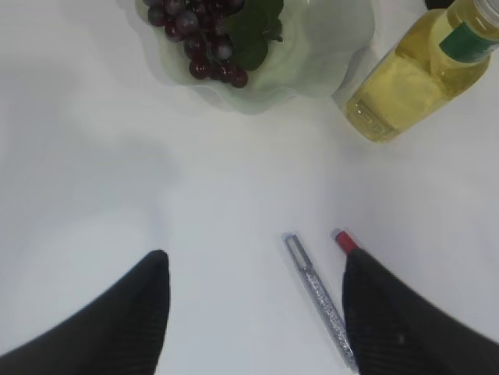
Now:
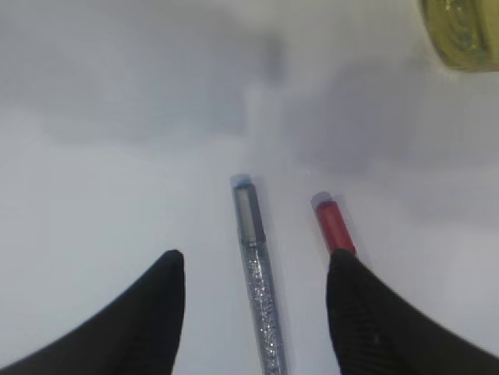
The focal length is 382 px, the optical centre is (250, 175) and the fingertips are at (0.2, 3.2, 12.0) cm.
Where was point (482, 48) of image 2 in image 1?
[389, 130]
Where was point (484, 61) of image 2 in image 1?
[394, 134]
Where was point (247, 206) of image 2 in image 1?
[295, 247]
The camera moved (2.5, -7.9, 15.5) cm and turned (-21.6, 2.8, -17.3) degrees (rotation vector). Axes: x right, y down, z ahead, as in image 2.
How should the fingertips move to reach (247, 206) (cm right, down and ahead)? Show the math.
Match in image 1: (295, 247)
Lens distortion: small
With the camera's turn undone = (295, 247) rotated by (21.6, -2.8, 17.3) degrees = (275, 111)
Disparity in y = 111 - 206 = -95 px
Pixels from centre = 111 - 175 = -64 px
Depth = (focal length * move down - pixels from centre * move ahead) / disparity = (382 * (-7.9) - (-64) * 15.5) / (-95) = (-3017.8 - (-992)) / (-95) = -2025.8 / (-95) = 21.3 cm
Right of the camera = (x - centre x) * depth / focal length = (247 - 250) * 21.3 / 382 = -0.2 cm
Down from the camera = (y - centre y) * depth / focal length = (206 - 175) * 21.3 / 382 = 1.7 cm
From the fingertips = (right, down, depth) - fingertips = (-0.2, 1.7, 21.3) - (0.2, 3.2, 12.0) = (-0.4, -1.5, 9.3) cm
Between the fingers? no
